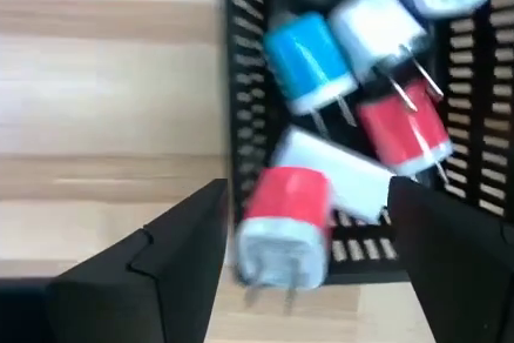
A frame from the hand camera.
To reach the red plug at column 407, row 130, the black tray at column 496, row 101 would have to move horizontally in the image, toward the left.
In this photo, the way the red-and-white plug at column 290, row 217 must go, left or right, to reach the black tray at column 496, row 101 is right.
For the red plug at column 407, row 130 to get to the blue plug at column 308, row 59, it must be dragged across the image to the left.
Along the image's vertical axis, the blue plug at column 308, row 59 is displaced from the red plug at column 407, row 130 in this direction: up.
Horizontal move in the image needed to bring the black tray at column 496, row 101 to the white plug at column 379, row 25: left.
